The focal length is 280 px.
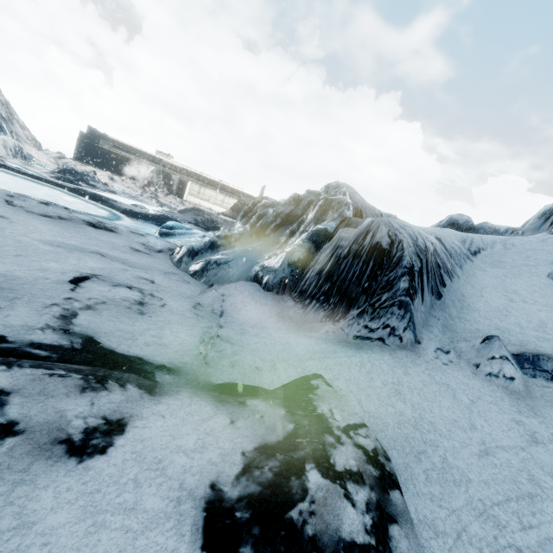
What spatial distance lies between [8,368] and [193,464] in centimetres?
171

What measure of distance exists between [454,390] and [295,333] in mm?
2666

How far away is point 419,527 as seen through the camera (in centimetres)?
225

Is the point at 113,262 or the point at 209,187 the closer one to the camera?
the point at 113,262

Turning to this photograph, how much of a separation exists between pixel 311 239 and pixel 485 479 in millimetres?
5872

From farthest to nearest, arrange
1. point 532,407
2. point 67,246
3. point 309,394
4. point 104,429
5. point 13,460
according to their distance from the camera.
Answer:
point 67,246 > point 532,407 > point 309,394 > point 104,429 > point 13,460

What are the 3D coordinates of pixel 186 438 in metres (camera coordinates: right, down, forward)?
(-0.79, 1.42, 2.42)

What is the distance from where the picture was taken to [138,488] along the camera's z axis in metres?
1.92

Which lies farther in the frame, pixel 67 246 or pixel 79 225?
pixel 79 225

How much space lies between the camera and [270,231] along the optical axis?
962 centimetres

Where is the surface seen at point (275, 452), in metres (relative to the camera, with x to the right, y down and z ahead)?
(-0.01, 1.58, 2.48)

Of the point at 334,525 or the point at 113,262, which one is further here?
the point at 113,262

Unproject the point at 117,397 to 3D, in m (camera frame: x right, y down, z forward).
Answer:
(-1.45, 1.10, 2.53)

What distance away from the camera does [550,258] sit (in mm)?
8539

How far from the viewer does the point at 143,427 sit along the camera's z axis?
2.38 metres

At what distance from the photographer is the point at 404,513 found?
231 centimetres

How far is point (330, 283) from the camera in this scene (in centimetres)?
617

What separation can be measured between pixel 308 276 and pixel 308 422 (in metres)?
4.29

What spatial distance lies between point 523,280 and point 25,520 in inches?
395

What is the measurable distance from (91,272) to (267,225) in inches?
225

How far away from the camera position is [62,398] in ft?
7.34

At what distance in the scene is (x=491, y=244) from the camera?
9.85 m

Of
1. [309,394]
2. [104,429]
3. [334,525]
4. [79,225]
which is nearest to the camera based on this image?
[334,525]
